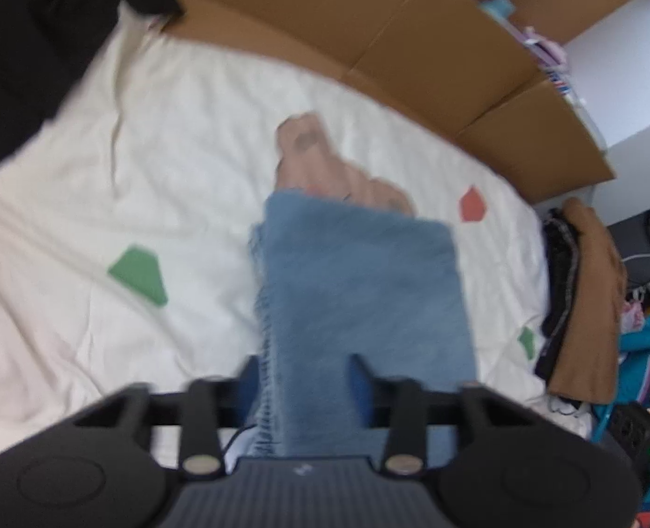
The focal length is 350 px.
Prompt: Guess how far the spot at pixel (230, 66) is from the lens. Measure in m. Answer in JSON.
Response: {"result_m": 0.346}

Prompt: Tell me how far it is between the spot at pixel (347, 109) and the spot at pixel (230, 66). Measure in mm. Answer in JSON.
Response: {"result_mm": 154}

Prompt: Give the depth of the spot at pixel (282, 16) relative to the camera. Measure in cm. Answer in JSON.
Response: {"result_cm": 40.6}

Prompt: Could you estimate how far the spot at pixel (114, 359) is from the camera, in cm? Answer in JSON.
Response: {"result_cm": 21.8}

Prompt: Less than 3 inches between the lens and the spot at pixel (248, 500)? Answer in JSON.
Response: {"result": true}

